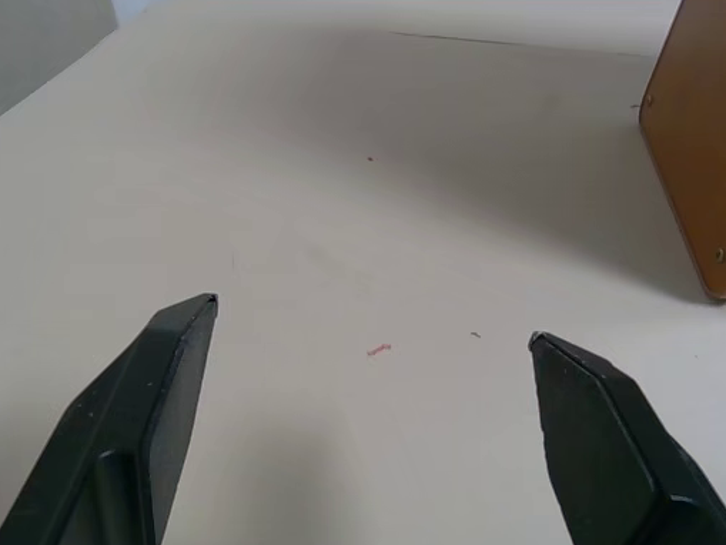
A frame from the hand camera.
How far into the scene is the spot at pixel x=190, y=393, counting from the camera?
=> 89 millimetres
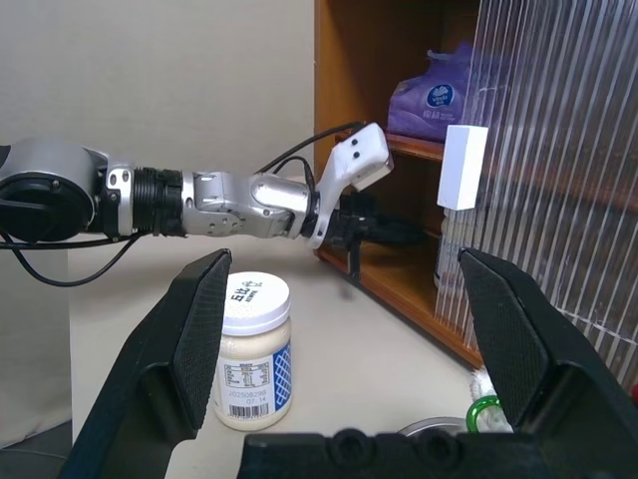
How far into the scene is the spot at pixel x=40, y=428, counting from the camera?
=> 1033 millimetres
